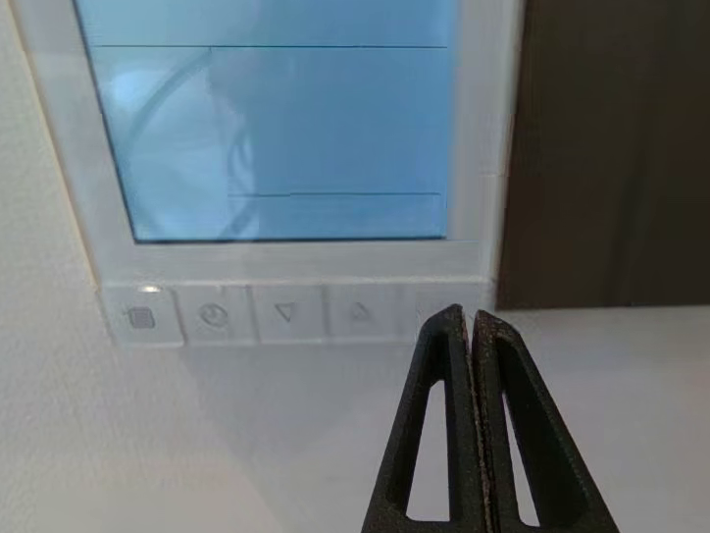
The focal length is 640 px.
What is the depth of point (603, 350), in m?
0.170
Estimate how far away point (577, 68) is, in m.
0.125
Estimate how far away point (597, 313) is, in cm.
16.4
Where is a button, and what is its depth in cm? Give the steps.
Position in the image: (286, 303)
Edge pixels: (255, 315), (324, 313)
Size in pixels = √((324 − 255)² + (315 − 313)²) = 69 px
Physical size ≈ 1.6 cm
Distance = focal length × physical size / size in pixels = 640 × 1.6 / 69 = 14.8 cm
